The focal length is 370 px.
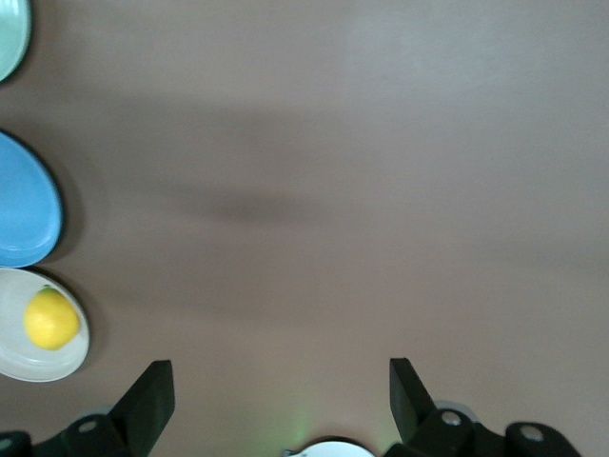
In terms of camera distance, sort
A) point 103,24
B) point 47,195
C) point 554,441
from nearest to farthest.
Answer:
point 554,441
point 103,24
point 47,195

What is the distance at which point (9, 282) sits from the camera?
0.530 m

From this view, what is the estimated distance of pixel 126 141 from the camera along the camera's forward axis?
44.7 cm

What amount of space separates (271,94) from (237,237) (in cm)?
18.3

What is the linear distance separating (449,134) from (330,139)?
0.134 metres

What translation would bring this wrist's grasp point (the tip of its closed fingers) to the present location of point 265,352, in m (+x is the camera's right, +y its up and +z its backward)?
(-0.052, -0.123, -0.384)

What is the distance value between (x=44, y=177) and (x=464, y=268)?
54.0cm

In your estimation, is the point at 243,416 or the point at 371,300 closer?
the point at 371,300

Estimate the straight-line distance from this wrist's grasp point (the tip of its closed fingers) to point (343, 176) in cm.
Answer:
30.8

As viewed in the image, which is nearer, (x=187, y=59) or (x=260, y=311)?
(x=187, y=59)

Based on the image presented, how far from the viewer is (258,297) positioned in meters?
0.514

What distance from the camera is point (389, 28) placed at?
1.239ft

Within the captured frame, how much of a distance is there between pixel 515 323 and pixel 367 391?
23.4 centimetres

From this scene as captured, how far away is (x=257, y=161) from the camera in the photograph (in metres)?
0.442

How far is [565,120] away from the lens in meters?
0.396

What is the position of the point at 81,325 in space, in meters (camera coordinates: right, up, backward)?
(-0.325, -0.137, -0.526)

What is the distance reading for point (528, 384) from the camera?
1.743 ft

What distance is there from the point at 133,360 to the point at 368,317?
0.373m

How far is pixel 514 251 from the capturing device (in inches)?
18.05

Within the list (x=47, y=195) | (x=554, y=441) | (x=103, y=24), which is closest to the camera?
(x=554, y=441)

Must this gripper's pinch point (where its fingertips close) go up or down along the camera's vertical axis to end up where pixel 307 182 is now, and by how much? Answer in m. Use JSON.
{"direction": "up", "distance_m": 0.117}

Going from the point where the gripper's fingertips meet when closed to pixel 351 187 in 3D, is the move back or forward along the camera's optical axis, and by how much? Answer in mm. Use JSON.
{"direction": "forward", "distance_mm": 281}

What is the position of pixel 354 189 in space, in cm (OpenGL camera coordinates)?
(5.7, 4.8, -44.6)

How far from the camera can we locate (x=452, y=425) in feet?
0.330

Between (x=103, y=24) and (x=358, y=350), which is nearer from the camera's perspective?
(x=103, y=24)

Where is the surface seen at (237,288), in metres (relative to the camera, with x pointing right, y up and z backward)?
(-0.096, -0.082, -0.511)

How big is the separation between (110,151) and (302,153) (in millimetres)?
238
